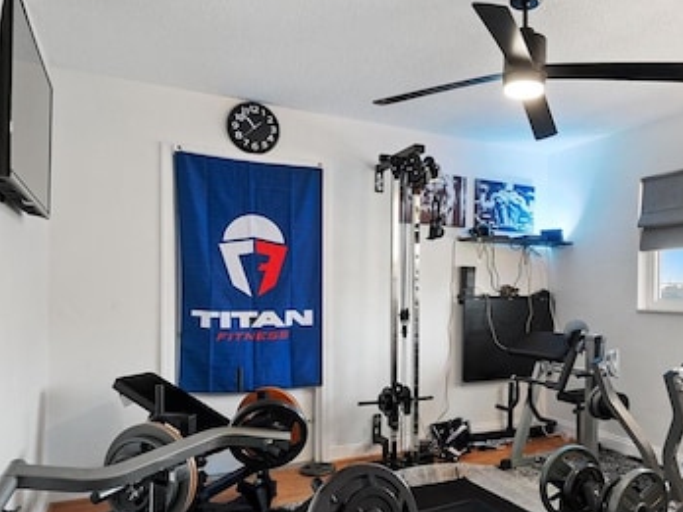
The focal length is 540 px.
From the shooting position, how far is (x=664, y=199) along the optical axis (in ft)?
11.3

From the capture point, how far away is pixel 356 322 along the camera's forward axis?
4057 mm

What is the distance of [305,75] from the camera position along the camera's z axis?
335 cm

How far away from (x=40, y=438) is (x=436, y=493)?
7.30 feet

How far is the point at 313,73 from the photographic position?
3.31 m

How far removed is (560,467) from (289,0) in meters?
2.40

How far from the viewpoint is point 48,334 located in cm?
341

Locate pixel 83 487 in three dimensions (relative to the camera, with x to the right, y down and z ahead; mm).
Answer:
(-676, 631, 1572)

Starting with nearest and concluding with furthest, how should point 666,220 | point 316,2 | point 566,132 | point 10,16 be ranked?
point 10,16, point 316,2, point 666,220, point 566,132

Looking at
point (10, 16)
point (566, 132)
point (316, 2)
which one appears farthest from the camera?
point (566, 132)

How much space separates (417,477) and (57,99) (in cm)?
316

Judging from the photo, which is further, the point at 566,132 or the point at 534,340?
the point at 566,132

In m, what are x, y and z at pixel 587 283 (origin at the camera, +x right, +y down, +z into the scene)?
(2.02, 0.22, 4.15)

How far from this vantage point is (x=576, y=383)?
3.99 metres

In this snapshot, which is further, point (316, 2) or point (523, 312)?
point (523, 312)

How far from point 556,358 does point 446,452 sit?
123 centimetres

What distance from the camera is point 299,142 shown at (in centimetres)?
401

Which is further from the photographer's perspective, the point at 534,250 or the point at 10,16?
the point at 534,250

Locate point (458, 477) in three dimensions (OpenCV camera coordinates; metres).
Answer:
(0.80, 1.50, 3.48)

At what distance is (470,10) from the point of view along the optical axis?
245 cm

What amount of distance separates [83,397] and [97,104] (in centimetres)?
173

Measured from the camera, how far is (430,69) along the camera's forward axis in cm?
310

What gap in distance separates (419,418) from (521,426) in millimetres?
814
